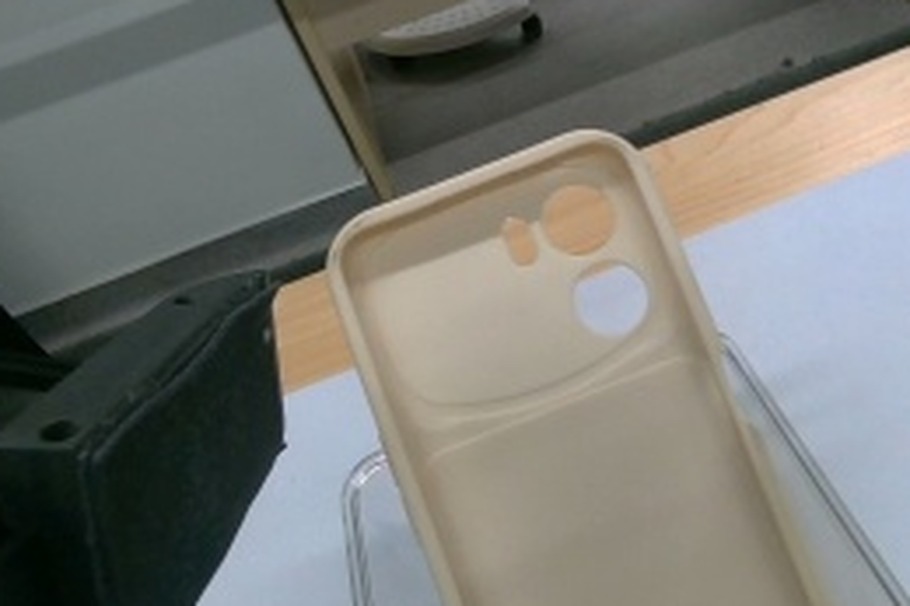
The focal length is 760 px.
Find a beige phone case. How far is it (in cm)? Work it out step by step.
Location: (582, 478)
Opposite edges: (410, 517), (727, 395)
Apparent size = √((727 − 410)² + (517 − 395)²) = 340 px
Actual size ≈ 7.9 cm
Depth = focal length × actual size / apparent size = 760 × 7.9 / 340 = 17.7 cm
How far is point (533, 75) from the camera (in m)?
1.711
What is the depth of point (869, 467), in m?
0.229
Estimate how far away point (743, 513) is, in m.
0.177
